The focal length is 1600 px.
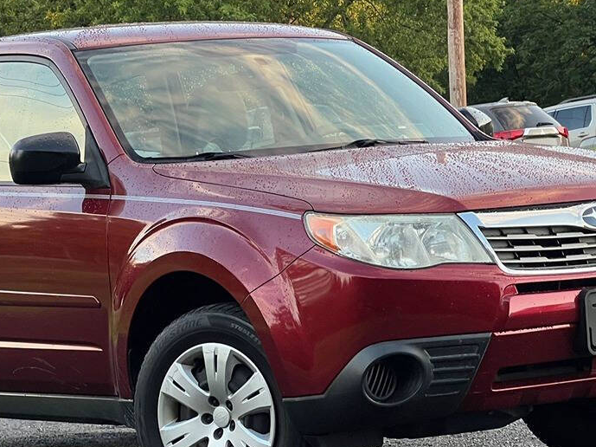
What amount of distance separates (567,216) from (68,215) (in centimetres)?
186

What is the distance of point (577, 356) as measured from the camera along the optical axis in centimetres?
521

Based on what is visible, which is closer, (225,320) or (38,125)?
(225,320)

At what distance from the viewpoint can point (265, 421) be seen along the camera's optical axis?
17.4 feet

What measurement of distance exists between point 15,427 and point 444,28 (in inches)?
1422

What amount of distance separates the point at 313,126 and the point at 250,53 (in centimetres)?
51

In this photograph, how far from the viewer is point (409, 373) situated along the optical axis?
5.10m

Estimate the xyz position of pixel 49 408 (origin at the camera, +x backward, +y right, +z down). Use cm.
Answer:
(-616, -95, 70)

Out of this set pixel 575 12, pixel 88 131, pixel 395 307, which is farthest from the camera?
pixel 575 12

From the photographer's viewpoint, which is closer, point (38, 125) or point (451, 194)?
point (451, 194)

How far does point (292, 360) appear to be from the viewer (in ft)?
16.7

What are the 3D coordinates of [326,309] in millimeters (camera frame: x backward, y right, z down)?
(-5023, 89, 268)

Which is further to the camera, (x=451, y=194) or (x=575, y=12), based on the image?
(x=575, y=12)

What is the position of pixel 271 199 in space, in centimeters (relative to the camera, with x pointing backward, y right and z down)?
(-524, -9, -8)

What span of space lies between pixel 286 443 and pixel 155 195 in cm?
103

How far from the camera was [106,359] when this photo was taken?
5.83m

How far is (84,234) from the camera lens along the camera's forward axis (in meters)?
5.84

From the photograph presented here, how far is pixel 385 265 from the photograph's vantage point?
503 cm

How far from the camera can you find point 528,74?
59785mm

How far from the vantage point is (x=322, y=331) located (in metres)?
5.04

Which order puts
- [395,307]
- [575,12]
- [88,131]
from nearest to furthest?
[395,307] → [88,131] → [575,12]

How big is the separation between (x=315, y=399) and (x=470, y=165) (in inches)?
41.5

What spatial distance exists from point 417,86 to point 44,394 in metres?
2.10
